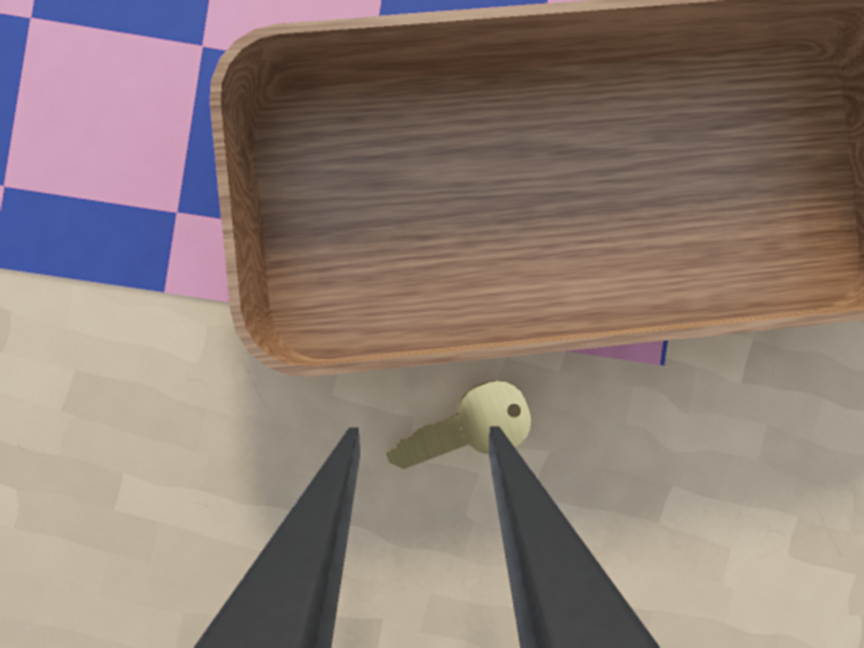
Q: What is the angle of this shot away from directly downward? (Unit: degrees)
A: 3°
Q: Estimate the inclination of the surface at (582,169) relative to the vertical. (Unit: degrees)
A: 90°
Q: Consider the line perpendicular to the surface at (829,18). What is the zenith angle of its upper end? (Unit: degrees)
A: 90°
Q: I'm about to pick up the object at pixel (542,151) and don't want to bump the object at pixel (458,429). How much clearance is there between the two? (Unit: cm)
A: 0.8 cm
